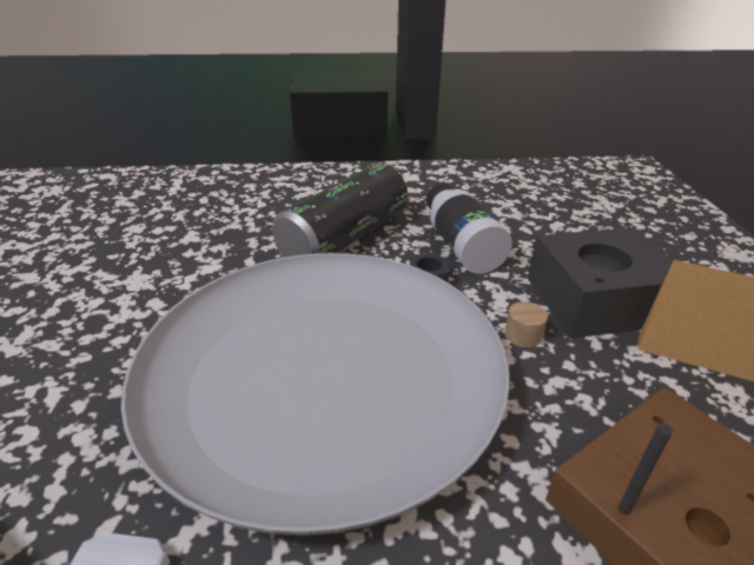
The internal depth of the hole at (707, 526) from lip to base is 1.0 cm.
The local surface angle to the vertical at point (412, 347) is 90 degrees.
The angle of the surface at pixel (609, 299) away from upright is 0 degrees.
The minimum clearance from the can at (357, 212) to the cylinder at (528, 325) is 15.0 cm.
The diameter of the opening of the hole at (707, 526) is 1.8 cm.
